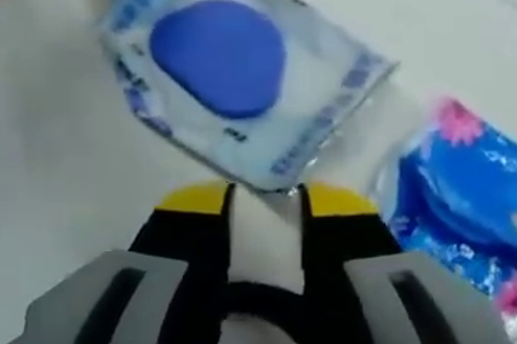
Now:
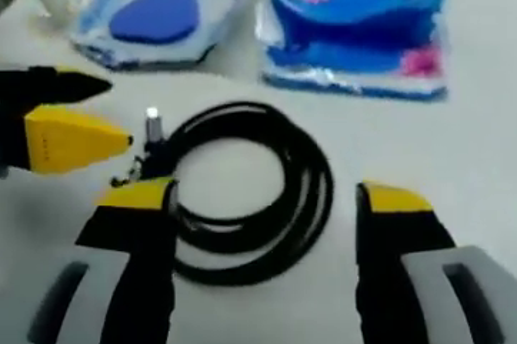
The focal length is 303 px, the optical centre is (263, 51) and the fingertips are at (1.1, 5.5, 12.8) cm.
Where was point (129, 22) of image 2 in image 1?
[180, 42]
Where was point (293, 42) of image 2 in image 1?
[403, 212]
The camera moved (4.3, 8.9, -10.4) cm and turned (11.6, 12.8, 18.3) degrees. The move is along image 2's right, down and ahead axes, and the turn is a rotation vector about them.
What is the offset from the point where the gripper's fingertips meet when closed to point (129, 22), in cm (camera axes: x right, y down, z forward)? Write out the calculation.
In image 1: (180, 42)
Lens distortion: small
Without the rotation = (180, 42) rotated by (-11.6, -12.8, -18.3) degrees = (111, 147)
Shift in y = 147 − 22 = 125 px
Pixels from centre = 147 − 51 = 96 px
Depth = (focal length × move down − pixels from centre × move ahead) / shift = (303 × 8.9 − 96 × (-10.4)) / 125 = (2696.7 − (-998.4)) / 125 = 3695.1 / 125 = 29.6 cm
Right of the camera ≈ -14.1 cm
Down from the camera ≈ -3.1 cm
Offset = (right, down, depth) − fingertips = (-14.1, -3.1, 29.6) − (1.1, 5.5, 12.8) = (-15.2, -8.6, 16.8) cm
Would the fingertips close on that exact spot? no
